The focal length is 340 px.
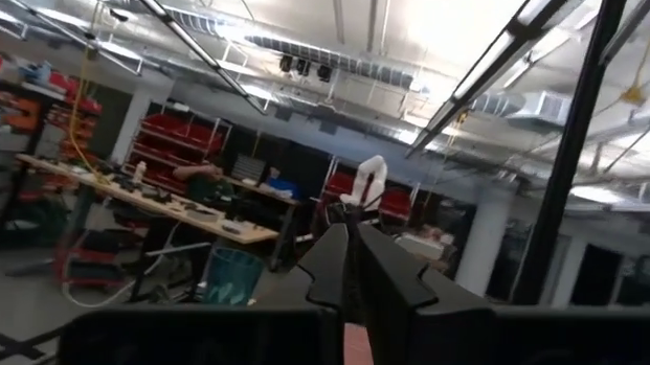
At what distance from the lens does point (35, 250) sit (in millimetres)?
2676

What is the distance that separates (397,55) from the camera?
3739mm

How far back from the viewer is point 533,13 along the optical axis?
160.4 centimetres

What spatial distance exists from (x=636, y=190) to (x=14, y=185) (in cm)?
636.5

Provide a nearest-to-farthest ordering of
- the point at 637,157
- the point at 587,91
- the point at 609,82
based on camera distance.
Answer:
the point at 587,91 → the point at 609,82 → the point at 637,157

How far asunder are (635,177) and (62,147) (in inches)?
235.71

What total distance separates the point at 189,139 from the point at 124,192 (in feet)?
8.198

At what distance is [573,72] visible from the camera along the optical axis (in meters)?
3.100

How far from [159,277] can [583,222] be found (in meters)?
5.163

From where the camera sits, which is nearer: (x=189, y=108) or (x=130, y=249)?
(x=130, y=249)

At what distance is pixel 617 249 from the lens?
4389 millimetres

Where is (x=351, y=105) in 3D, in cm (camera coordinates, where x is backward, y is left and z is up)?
(-451.6, -34.7, 103.0)

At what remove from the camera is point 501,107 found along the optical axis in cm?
357.1

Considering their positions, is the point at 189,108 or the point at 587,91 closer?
the point at 587,91

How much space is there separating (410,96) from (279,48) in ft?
5.656

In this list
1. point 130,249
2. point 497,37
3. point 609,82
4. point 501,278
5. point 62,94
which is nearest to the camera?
point 497,37

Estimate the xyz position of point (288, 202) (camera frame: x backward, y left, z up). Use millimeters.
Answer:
(-4168, 450, -244)

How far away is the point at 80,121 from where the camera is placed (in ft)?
11.056

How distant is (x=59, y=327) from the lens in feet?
6.149

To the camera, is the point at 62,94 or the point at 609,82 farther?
the point at 609,82

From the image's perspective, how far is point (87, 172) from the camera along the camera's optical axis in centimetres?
253.1

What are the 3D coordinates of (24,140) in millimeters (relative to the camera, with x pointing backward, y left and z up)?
(-2461, 2201, 307)

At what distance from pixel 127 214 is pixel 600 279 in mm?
5797
